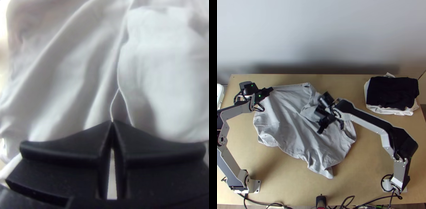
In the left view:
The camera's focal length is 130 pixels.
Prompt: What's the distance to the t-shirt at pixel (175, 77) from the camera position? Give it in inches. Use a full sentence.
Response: The depth of the t-shirt at pixel (175, 77) is 4.4 inches.

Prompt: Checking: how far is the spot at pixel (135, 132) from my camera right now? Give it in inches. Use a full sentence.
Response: Relative to the camera, the spot at pixel (135, 132) sits at a depth of 2.8 inches.

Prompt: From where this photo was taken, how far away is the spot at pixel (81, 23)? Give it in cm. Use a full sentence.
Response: The spot at pixel (81, 23) appears at a camera distance of 14.9 centimeters.

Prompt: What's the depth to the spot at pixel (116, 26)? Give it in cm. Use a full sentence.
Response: The depth of the spot at pixel (116, 26) is 14.3 centimeters.

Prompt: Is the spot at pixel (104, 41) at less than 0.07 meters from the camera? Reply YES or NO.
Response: NO

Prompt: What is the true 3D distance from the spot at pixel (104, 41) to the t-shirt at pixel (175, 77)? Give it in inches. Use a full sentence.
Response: Measured point to point, the spot at pixel (104, 41) and the t-shirt at pixel (175, 77) are 3.6 inches apart.

